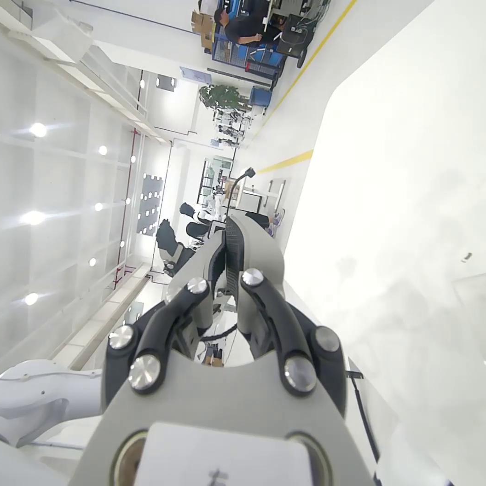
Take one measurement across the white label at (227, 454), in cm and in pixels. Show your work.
Physical span: about 3.5 cm
Opposite edges: (142, 454), (307, 454)
Apparent span = 307 - 142 = 165 px
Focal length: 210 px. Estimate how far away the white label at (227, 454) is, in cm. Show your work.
Distance = focal length * physical span / apparent span = 210 * 3.5 / 165 = 4.5 cm
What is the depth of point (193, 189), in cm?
709.3
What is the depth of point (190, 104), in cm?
651.9
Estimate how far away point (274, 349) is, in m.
0.07
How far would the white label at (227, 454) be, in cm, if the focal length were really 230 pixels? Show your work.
Distance = focal length * physical span / apparent span = 230 * 3.5 / 165 = 4.9 cm
